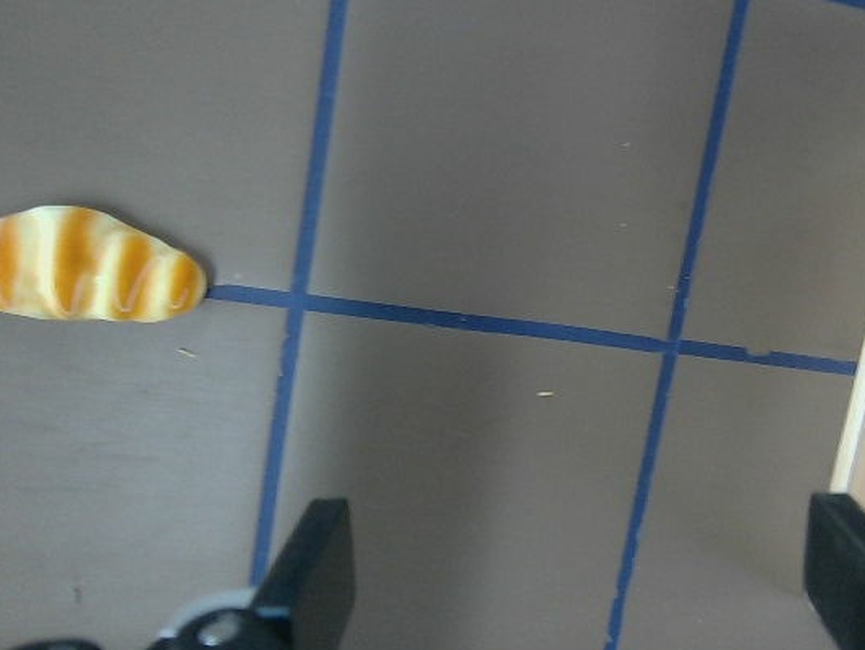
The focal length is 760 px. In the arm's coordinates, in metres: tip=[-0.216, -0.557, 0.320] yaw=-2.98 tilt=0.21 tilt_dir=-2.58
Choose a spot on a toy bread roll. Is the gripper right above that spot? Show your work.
Toy bread roll: pixel (68, 263)
Spot straight below the gripper: (454, 337)
Offset right in the image ~ -0.201 m
Offset up in the image ~ 0.050 m
Image right, in the arm's axes = (cos(yaw), sin(yaw)) = (cos(-2.98), sin(-2.98)) = (-0.987, -0.161)
Image up, in the arm's axes = (-sin(yaw), cos(yaw)) = (0.161, -0.987)
Move = offset right * image right + offset up * image up = -0.201 * (-0.987, -0.161) + 0.050 * (0.161, -0.987) = (0.206, -0.017) m
Goal = tip + move = (-0.216, -0.557) + (0.206, -0.017) = (-0.010, -0.574) m
Distance to move = sqrt(0.206**2 + (-0.017)**2) = 0.207 m
Lined up (within 0.02 m)? 0.207 >= 0.02, so no
